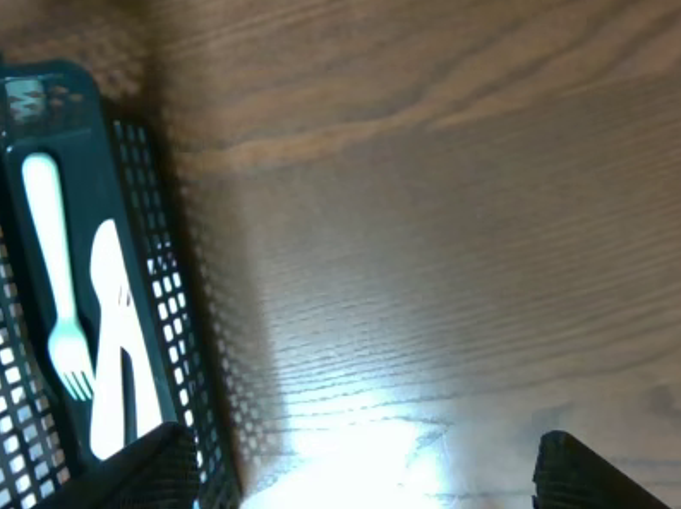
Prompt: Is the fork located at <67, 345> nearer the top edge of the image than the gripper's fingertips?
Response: yes

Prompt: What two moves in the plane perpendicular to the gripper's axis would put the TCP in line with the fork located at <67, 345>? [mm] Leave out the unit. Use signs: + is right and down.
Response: (-185, 117)

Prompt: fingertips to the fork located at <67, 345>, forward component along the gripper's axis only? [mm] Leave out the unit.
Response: 221

